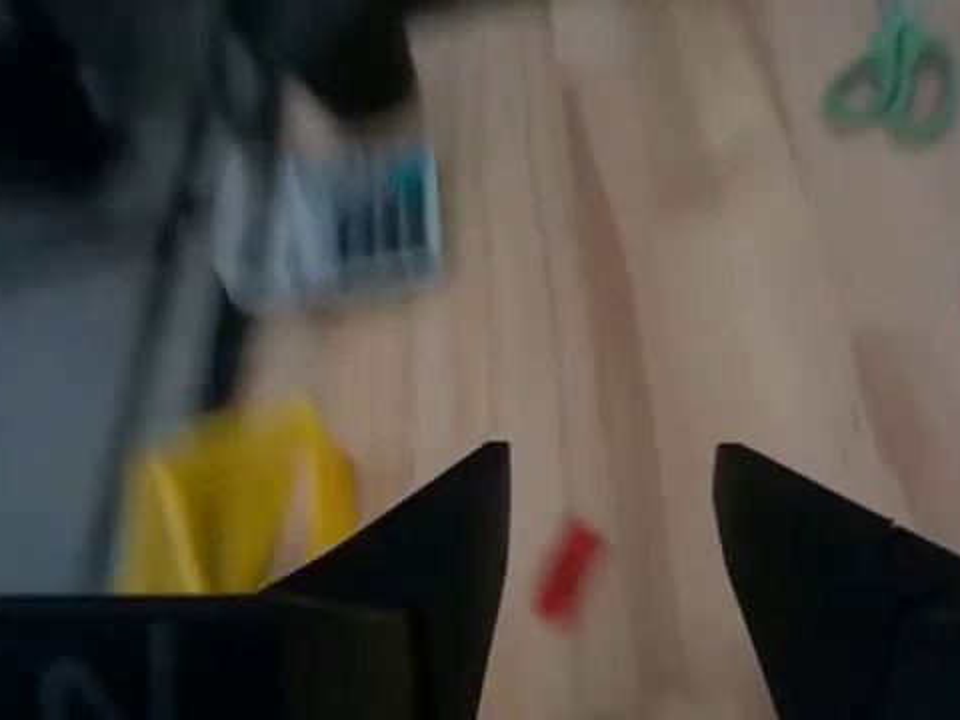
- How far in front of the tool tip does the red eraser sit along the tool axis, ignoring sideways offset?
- Around 7.1 in to go.
